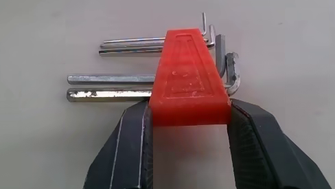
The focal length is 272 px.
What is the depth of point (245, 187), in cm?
7.2
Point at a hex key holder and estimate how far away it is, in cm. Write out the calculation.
Pixel: (189, 79)
Opposite edges: (155, 78), (219, 75)
Span in pixels = sqrt((219 - 155)**2 + (78 - 75)**2) = 64 px
True span ~ 2.3 cm
Distance = focal length * true span / span in pixels = 272 * 2.3 / 64 = 9.8 cm
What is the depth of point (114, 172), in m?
0.061
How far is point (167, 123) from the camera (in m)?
0.091
